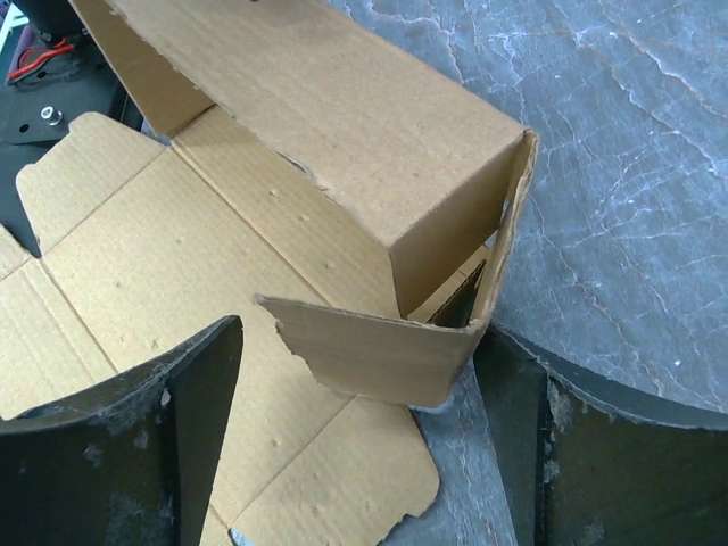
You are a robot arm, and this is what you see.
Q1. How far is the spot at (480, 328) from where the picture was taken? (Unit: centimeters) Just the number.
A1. 9.8

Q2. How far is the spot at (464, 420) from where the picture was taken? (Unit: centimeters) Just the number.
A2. 17.1

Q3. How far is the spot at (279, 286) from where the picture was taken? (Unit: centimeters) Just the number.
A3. 20.4

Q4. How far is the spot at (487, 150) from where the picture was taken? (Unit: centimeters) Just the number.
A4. 10.7

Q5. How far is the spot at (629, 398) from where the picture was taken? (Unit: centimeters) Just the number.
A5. 8.1

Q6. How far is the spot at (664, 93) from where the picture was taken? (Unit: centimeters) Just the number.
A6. 20.3

